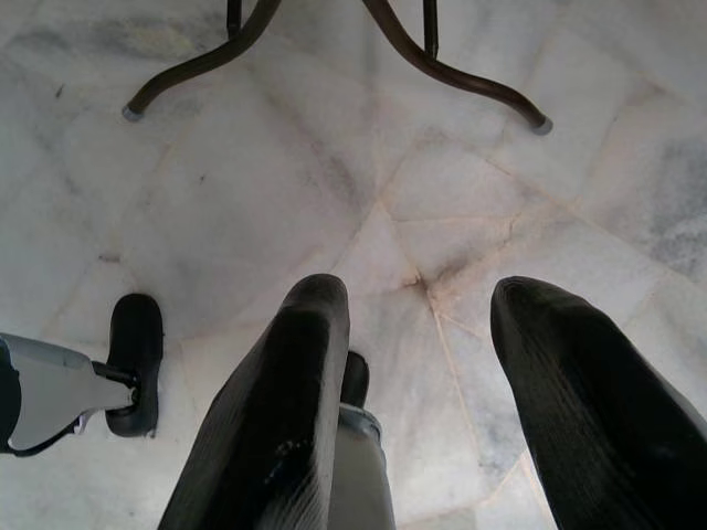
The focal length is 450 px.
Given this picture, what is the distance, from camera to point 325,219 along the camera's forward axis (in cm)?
66.3

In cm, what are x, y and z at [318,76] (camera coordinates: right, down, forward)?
(-5.3, -28.7, 69.1)

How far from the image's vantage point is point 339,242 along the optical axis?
659 millimetres

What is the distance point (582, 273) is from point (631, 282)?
73 millimetres

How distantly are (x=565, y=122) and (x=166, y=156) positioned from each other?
2.025ft

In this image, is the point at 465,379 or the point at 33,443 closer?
the point at 33,443

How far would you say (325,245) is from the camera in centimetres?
65.8

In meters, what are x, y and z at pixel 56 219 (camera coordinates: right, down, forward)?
(-0.444, -0.062, 0.663)

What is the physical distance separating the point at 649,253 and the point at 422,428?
0.426 m

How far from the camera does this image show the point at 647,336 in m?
0.642

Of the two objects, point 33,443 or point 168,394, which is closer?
point 33,443

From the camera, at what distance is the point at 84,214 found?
66.4 cm

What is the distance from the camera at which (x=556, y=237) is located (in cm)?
66.1

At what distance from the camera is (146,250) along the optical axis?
2.157ft

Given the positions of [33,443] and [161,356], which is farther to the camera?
[161,356]

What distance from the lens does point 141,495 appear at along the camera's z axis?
2.033 ft

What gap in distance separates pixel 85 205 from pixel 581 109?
0.776 metres

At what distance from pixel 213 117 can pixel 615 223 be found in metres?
0.632

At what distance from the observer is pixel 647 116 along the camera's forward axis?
27.23 inches

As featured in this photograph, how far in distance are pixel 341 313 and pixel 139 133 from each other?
2.305 feet

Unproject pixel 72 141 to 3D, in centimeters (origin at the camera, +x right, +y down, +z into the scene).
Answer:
(-43.0, -18.2, 67.8)
